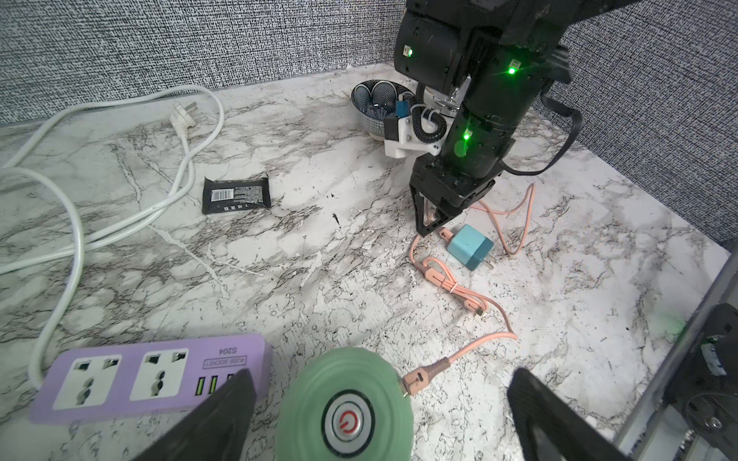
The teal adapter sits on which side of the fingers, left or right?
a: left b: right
b
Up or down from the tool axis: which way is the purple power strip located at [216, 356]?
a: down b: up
a
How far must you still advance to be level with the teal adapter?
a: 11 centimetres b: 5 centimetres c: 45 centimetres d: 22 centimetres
d
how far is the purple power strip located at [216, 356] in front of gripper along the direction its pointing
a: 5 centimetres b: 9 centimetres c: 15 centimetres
b
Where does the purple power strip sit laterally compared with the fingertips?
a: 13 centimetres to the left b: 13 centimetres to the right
a
